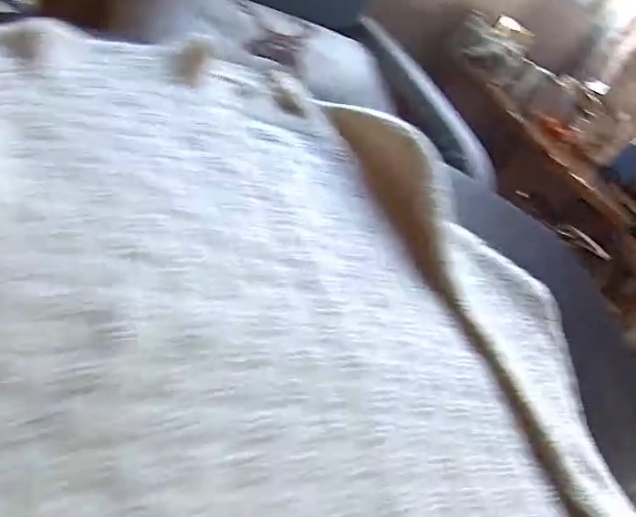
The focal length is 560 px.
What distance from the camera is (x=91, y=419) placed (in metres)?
0.189

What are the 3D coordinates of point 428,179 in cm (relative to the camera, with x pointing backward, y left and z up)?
(-47.0, -9.4, 7.0)

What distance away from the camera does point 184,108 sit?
407mm

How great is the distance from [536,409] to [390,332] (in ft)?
0.463

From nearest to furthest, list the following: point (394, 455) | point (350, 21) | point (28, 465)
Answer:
point (28, 465), point (394, 455), point (350, 21)

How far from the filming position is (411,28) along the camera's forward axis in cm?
146.2

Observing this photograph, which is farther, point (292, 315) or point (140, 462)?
point (292, 315)

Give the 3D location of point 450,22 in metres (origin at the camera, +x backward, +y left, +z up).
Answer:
(-1.481, -0.398, 0.687)

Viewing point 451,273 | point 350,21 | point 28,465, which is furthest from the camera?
point 350,21

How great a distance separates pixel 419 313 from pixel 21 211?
0.256 m

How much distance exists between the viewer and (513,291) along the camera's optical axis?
486 mm

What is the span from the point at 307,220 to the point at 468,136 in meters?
0.623

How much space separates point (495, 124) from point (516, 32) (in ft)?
1.004

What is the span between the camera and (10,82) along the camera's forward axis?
32.0 cm

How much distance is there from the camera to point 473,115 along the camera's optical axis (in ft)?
5.372

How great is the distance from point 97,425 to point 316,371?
121mm

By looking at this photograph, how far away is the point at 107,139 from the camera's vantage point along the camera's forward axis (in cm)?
32.3

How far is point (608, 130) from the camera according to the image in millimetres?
1545

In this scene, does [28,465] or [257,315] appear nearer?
[28,465]

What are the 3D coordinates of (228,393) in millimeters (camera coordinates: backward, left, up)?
(-236, 39, -58)

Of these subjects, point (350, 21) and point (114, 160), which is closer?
point (114, 160)

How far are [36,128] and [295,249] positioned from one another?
0.170 m

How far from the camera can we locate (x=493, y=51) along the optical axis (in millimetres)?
1384
